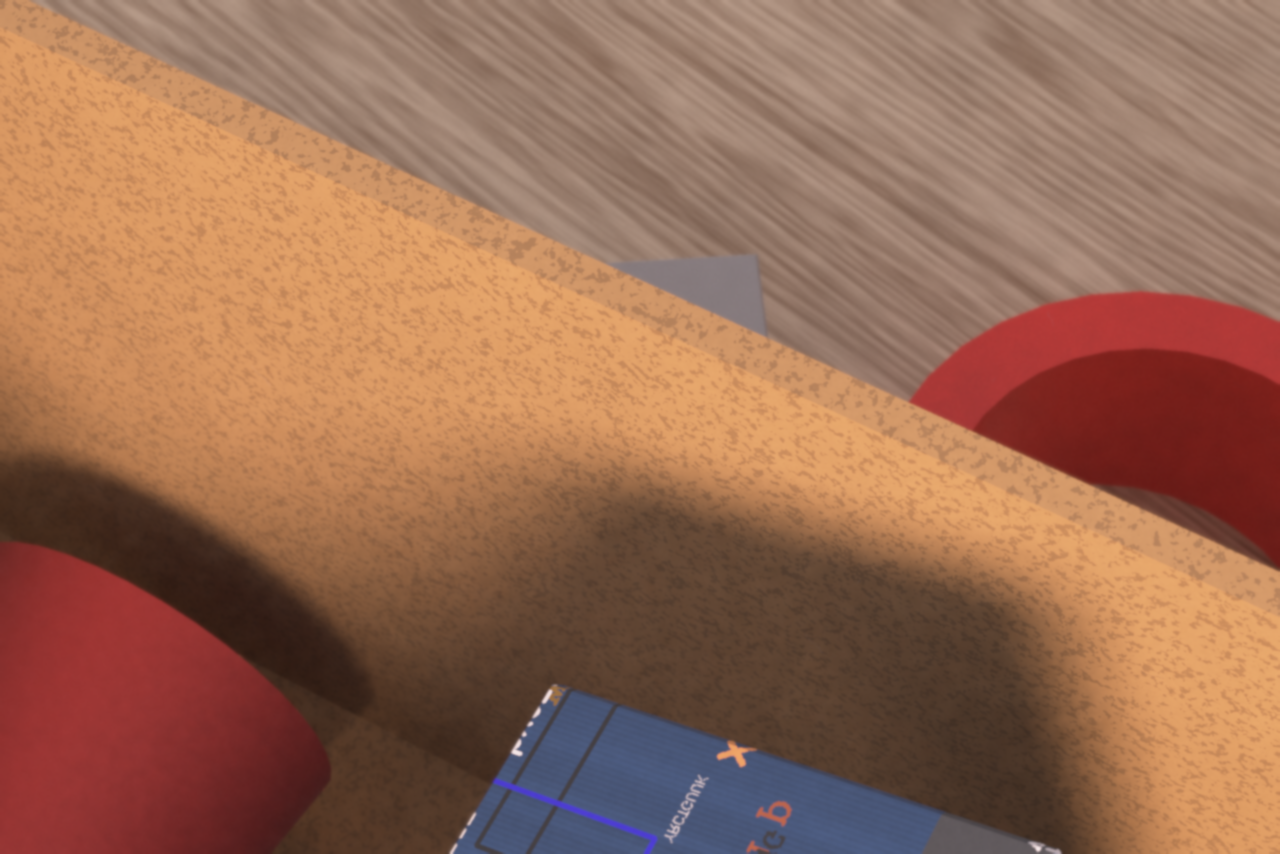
Of the spot at pixel (545, 769) and the spot at pixel (28, 183), the camera is closer to the spot at pixel (545, 769).
The photo places the spot at pixel (47, 374) at a depth of 391 millimeters.
The camera sees the spot at pixel (13, 739) at a depth of 373 millimeters.
For the spot at pixel (69, 847) versus the spot at pixel (1118, 703), closer to the camera is the spot at pixel (1118, 703).
Relative to the camera, the spot at pixel (680, 512) sits at a depth of 322 millimeters.
The Euclidean distance from the spot at pixel (47, 374) to the spot at pixel (680, 512) measures 120 millimeters.
